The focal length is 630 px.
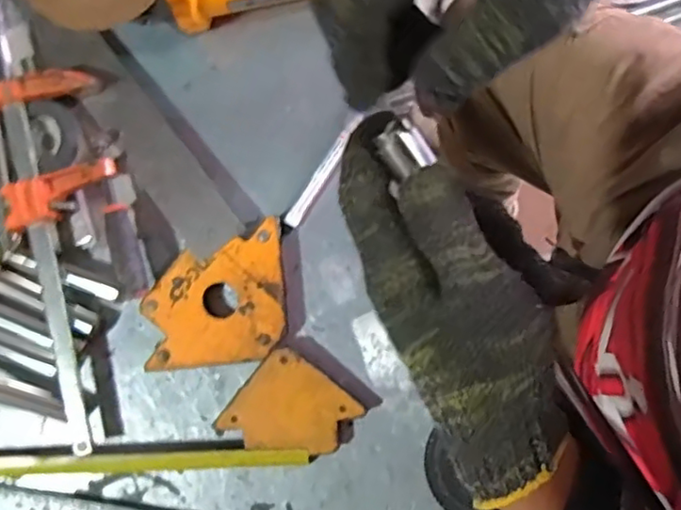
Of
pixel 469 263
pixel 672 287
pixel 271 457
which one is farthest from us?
pixel 271 457

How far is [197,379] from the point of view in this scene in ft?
1.651

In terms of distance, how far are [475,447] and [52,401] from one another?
36.5 centimetres

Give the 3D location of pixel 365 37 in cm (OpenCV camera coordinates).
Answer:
(1.0, -8.7, 25.1)

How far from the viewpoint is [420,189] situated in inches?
10.75

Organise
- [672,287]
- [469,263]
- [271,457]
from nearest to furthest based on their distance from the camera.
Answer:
[469,263]
[672,287]
[271,457]

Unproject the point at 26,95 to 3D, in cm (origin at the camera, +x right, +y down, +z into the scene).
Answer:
(-24.2, -12.3, 49.7)

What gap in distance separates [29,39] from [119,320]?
0.241 m

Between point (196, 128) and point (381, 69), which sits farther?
point (196, 128)

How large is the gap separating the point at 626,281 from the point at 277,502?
1.013ft

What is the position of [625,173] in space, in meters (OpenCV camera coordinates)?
(0.237, -0.068, 0.514)

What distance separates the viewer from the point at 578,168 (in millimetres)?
542

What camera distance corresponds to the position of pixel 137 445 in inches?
19.66

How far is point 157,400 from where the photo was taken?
50.5 cm

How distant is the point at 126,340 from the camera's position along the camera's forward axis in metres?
0.508

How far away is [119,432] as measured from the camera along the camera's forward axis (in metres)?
0.505

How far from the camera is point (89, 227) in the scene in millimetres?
517

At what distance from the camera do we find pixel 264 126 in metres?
0.517

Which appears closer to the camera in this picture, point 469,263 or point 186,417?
point 469,263

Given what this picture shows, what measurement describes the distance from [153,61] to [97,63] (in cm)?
4.3

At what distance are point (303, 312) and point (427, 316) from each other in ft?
0.817

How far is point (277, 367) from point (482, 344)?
0.829ft

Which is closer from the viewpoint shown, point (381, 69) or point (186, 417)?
point (381, 69)
